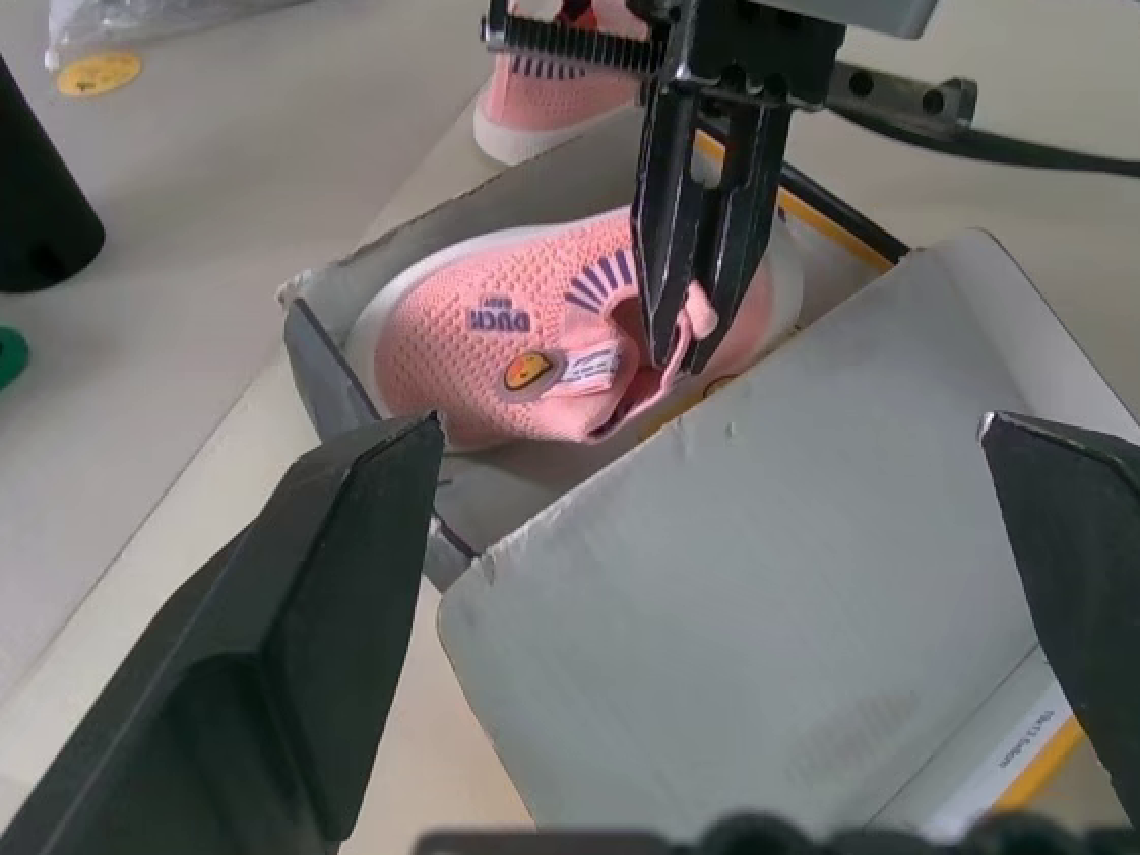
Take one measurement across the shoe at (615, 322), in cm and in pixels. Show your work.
Physical size: about 14.6 cm
Edge pixels: (356, 373), (800, 287)
Apparent size = sqrt((800 - 356)^2 + (373 - 287)^2) = 452 px
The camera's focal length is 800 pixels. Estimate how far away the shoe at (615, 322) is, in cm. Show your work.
Depth = focal length * physical size / apparent size = 800 * 14.6 / 452 = 25.8 cm
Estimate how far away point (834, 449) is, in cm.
21.9
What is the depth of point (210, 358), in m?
0.334
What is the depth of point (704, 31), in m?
0.156
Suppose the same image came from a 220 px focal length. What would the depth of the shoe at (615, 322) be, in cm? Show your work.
Depth = focal length * physical size / apparent size = 220 * 14.6 / 452 = 7.1 cm
